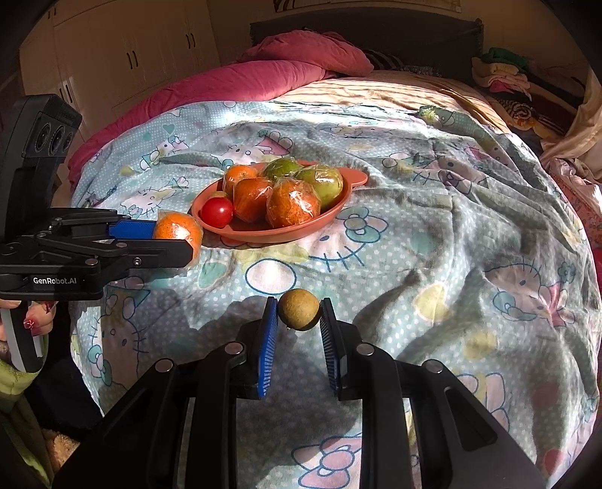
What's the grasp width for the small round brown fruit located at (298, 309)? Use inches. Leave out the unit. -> 0.8
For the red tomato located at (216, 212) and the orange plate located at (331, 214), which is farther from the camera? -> red tomato
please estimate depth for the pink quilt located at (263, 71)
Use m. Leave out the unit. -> 0.571
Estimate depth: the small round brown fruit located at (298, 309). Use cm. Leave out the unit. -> 10.8
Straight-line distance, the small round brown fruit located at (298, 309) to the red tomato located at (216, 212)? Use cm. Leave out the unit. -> 12.4
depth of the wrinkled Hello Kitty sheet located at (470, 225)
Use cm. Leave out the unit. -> 14.6
